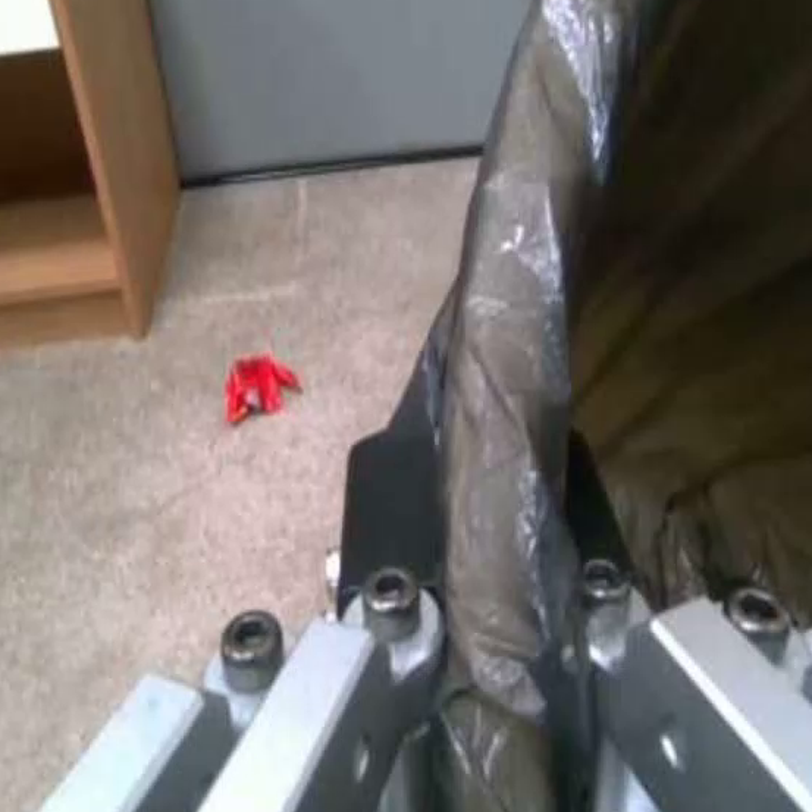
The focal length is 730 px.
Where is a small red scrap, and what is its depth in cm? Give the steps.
Pixel: (256, 383)
Endpoints: (226, 394), (293, 374)
Apparent size = √((293 - 226)² + (394 - 374)²) = 70 px
Physical size ≈ 8.0 cm
Depth = focal length × physical size / apparent size = 730 × 8.0 / 70 = 83.4 cm
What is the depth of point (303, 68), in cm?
112.8
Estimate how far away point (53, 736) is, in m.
0.586
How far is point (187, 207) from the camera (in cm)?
115.5
